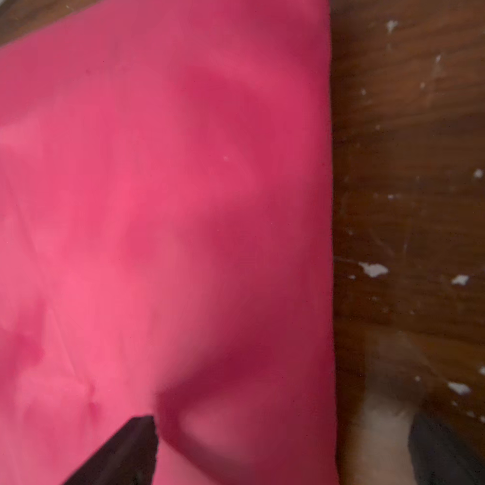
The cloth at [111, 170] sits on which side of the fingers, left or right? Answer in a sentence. Aligning the TCP with the cloth at [111, 170] requires a shift to the left.
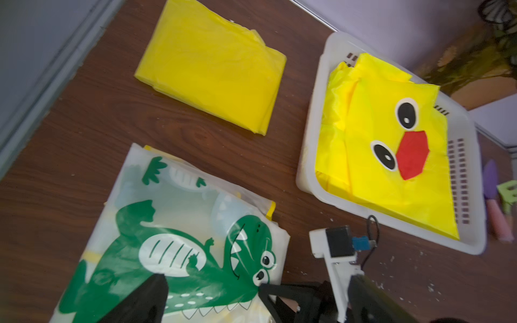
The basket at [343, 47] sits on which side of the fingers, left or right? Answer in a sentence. Aligning the TCP with the basket at [343, 47] requires a shift to the right.
